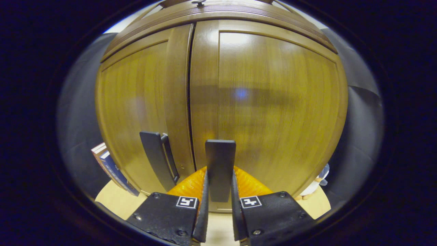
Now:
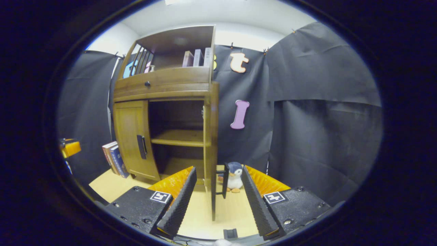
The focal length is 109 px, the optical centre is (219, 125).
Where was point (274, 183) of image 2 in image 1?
on the gripper
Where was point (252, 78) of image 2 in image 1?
hidden
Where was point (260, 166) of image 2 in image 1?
hidden
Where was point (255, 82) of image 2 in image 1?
hidden
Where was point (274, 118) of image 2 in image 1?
hidden
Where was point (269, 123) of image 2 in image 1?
hidden
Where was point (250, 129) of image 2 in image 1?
hidden
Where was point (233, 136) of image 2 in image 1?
hidden
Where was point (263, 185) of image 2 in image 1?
on the gripper
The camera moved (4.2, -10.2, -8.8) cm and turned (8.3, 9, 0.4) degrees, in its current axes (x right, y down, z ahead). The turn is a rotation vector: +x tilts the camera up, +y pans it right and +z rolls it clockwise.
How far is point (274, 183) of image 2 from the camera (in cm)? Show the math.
In image 1: it moves with the camera, so can't triangulate
Depth ≈ 8.8 cm
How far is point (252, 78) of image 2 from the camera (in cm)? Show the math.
In image 1: hidden, so can't triangulate
Depth ≈ 76.5 cm
